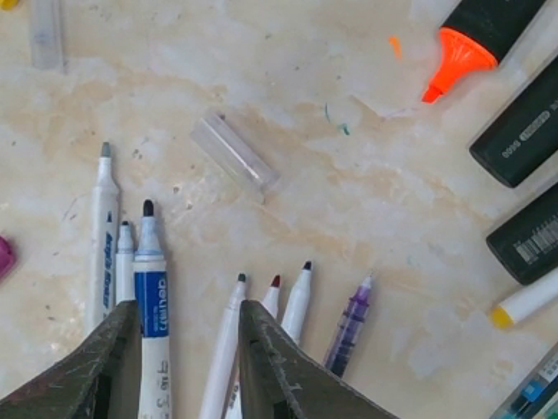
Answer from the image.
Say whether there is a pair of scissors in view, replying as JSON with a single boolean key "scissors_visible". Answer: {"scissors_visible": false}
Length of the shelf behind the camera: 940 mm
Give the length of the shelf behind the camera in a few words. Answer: 940 mm
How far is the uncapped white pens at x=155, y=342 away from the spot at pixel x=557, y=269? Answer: ~16.4 centimetres
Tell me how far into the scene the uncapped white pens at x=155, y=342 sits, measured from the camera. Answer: ~25.7 centimetres
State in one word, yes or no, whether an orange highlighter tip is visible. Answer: Yes
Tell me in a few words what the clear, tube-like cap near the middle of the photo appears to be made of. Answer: Transparent plastic
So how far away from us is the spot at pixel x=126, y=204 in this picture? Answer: ~27.5 centimetres
